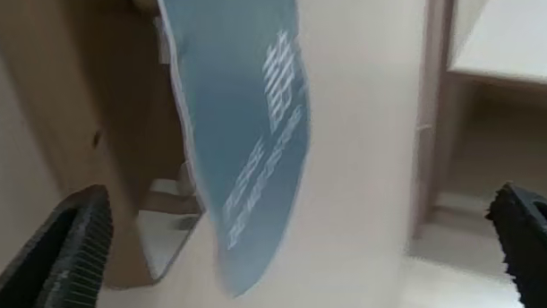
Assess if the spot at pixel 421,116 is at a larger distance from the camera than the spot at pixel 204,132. Yes.
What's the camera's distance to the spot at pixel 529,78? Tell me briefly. Close to 1146 mm.
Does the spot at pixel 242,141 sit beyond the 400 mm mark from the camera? No.
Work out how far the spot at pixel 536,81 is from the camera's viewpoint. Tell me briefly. Looks like 1128 mm.
